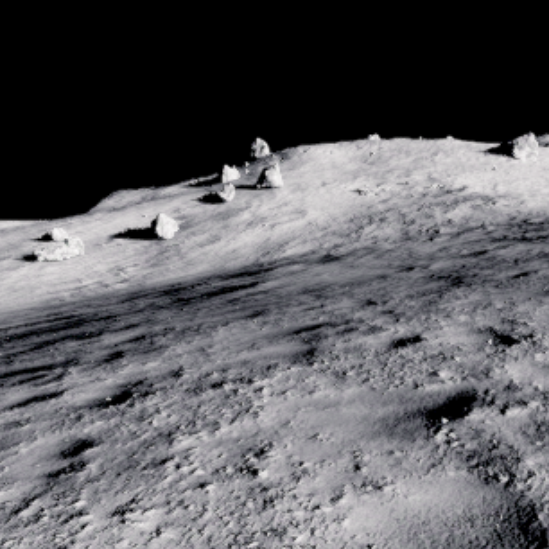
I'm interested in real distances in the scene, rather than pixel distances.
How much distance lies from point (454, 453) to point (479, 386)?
1350mm

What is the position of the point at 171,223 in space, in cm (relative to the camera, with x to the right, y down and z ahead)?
(-886, -406, 4973)

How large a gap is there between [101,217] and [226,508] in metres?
60.2

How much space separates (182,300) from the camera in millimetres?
17811

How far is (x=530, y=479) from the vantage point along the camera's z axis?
309cm

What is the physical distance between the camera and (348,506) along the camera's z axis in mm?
2965

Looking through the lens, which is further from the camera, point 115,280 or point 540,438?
point 115,280

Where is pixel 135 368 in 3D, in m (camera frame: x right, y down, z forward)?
(-1.71, 1.18, 6.88)

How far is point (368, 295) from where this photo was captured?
38.4 feet

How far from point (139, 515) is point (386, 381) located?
9.05ft

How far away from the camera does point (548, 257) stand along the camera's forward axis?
14.4 metres

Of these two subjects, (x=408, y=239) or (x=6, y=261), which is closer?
(x=408, y=239)

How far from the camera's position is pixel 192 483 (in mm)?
3385

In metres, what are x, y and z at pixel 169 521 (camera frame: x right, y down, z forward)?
(-0.58, 1.35, 2.97)

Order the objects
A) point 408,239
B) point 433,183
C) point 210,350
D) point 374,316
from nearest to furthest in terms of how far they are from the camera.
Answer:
1. point 210,350
2. point 374,316
3. point 408,239
4. point 433,183

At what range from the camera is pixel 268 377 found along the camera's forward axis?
18.6 ft

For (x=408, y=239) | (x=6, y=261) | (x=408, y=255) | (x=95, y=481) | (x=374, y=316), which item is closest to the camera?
(x=95, y=481)

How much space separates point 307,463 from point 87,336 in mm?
8580

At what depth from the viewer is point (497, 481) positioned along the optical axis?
10.2ft

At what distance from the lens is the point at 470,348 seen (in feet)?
19.7

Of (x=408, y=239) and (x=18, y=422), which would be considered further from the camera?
(x=408, y=239)

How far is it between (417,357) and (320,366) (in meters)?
0.99

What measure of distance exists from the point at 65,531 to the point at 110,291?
3356 centimetres
